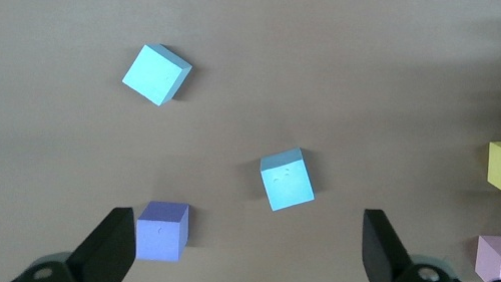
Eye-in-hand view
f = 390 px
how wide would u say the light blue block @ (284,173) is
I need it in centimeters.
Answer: 6.0
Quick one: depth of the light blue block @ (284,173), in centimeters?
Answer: 52.8
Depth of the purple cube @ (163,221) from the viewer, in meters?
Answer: 0.541
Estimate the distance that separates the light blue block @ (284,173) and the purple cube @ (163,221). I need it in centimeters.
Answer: 18.3
